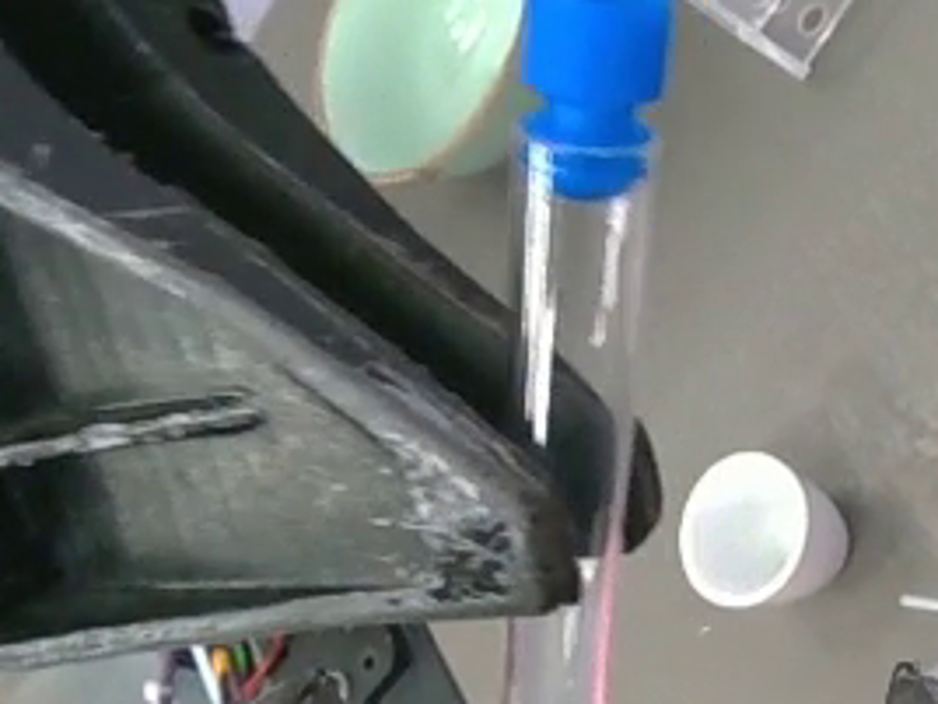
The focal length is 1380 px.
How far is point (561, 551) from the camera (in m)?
0.132
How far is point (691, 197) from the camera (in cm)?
48.9
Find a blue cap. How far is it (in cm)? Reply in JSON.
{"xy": [596, 33], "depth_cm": 11.4}
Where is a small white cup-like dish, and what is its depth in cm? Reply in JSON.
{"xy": [761, 530], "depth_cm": 42.4}
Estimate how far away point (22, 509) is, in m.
0.161
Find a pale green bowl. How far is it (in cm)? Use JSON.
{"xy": [425, 15], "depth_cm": 54.9}
